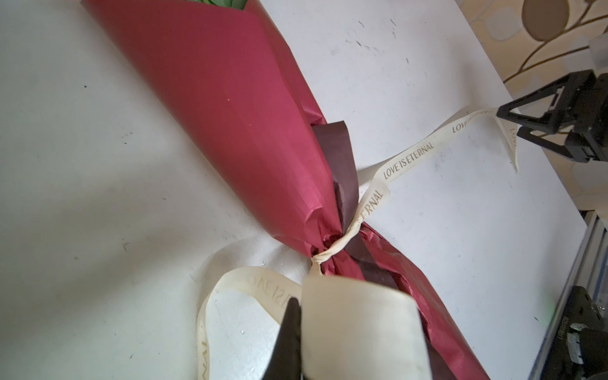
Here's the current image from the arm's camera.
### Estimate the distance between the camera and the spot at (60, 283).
5.8 inches

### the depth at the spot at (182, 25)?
5.1 inches

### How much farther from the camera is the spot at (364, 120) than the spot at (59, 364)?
5.6 inches

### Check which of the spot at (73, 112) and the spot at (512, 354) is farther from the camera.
the spot at (512, 354)

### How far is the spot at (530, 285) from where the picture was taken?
12.7 inches

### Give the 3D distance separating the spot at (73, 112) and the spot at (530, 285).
23.1 inches

